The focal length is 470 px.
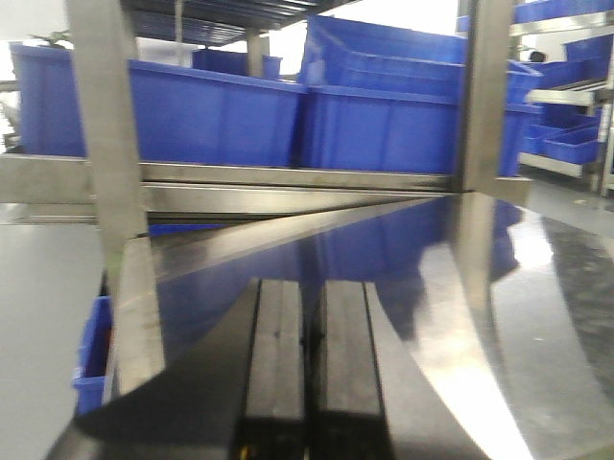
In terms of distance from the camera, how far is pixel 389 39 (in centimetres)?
120.0

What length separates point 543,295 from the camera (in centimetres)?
47.3

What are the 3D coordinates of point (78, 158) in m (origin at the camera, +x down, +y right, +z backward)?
(-0.069, -0.304, -0.672)

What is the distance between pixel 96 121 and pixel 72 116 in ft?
0.44

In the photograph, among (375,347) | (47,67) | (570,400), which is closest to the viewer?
(375,347)

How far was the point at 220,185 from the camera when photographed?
72.3 cm

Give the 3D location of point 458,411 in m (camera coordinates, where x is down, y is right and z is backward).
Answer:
(0.135, 0.109, -0.315)

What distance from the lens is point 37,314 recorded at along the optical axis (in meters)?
1.79

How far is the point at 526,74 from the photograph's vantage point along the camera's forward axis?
893mm

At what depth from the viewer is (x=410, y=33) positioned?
116.6 centimetres

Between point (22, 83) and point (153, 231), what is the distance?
28.5cm

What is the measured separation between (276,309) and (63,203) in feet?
2.15

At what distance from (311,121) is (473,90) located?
0.930 ft

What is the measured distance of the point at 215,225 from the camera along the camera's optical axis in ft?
2.40

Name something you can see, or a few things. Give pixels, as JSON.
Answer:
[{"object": "mirror-like steel table", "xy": [402, 279]}]

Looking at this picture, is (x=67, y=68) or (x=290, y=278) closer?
(x=290, y=278)

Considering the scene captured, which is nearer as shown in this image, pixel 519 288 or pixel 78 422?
pixel 78 422

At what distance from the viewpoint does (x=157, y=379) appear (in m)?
0.08
